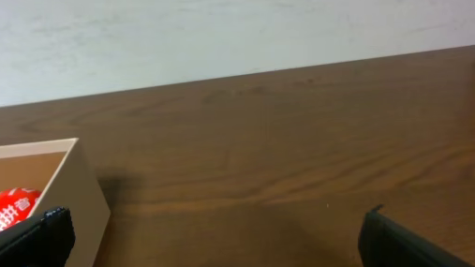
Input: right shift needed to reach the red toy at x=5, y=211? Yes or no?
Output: No.
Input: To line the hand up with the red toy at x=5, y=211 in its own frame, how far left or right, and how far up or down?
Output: 16.7 cm to the left; 9.5 cm down.
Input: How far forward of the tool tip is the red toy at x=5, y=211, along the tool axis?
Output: 11.8 cm.
